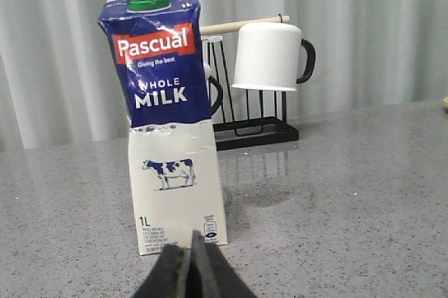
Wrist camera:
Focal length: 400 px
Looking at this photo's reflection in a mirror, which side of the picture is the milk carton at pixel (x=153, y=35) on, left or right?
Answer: Right.
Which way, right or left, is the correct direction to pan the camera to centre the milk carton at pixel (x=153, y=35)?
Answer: Left.
